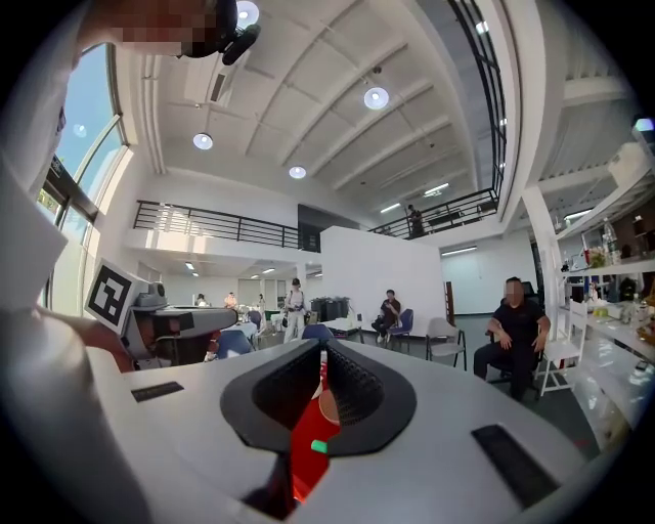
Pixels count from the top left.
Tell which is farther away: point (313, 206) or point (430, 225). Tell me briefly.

Probably point (313, 206).

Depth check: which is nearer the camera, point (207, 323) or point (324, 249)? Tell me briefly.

Point (207, 323) is closer to the camera.

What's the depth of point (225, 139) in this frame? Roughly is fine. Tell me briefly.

Roughly 3.6 m from the viewpoint.

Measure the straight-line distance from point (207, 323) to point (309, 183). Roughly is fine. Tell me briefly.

About 6.7 m.

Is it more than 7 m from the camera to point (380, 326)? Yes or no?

No

